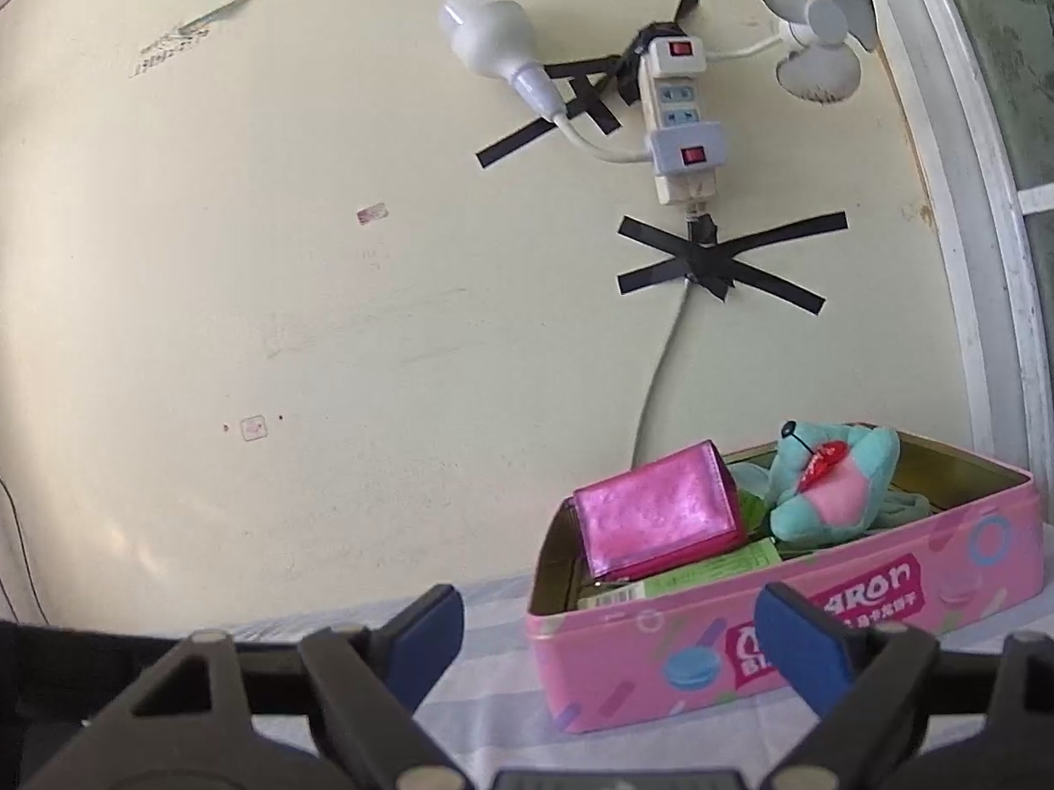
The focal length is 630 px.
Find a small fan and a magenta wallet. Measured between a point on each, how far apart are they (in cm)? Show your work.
Small fan: at (824, 39), depth ≈ 39.5 cm
Magenta wallet: at (658, 523), depth ≈ 38.7 cm
Difference across the image ≈ 38.6 cm
Depth difference = 39.5 - 38.7 = 0.8 cm
Distance = √(difference across the image² + depth difference²) = √(38.6² + 0.8²) = 38.6 cm
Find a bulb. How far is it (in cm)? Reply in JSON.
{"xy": [488, 31], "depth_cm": 45.9}
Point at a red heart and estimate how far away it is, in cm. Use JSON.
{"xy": [820, 467], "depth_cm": 37.3}
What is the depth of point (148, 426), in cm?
59.9
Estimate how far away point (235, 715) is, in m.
0.06
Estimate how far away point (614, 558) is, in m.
0.39
